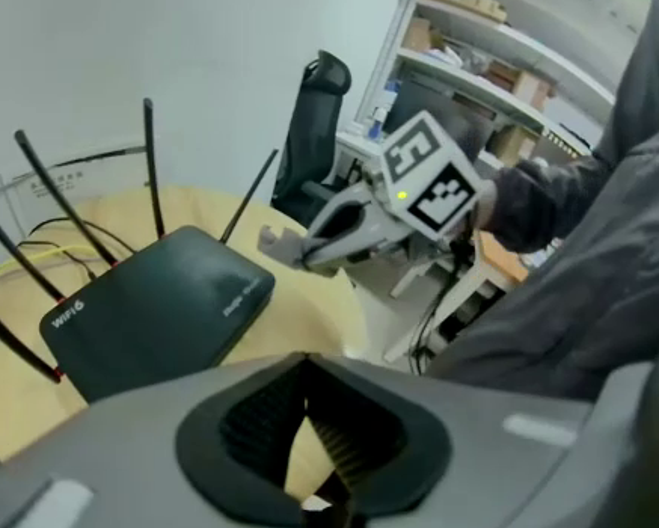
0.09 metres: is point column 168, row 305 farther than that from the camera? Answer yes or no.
yes
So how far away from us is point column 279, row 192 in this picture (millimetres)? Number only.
965
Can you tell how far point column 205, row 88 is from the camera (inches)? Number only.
15.6
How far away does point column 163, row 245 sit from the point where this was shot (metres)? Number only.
0.261
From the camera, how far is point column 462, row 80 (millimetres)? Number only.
1197
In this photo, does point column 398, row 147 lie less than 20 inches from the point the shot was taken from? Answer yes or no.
yes
